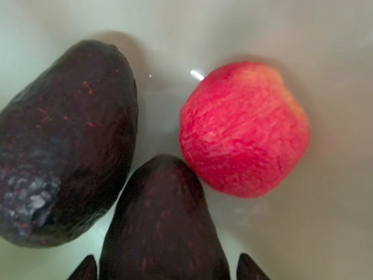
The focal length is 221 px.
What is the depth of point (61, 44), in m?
0.110
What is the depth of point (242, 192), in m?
0.102
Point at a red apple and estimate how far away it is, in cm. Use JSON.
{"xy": [243, 129], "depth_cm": 9.1}
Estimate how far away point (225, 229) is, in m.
0.134
